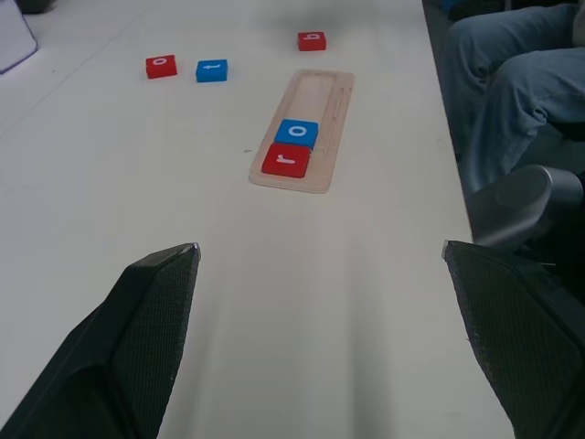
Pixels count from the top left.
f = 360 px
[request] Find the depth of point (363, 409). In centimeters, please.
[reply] 16.0 cm
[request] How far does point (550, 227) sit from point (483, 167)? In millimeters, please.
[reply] 584 mm
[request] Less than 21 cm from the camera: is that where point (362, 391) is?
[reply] Yes
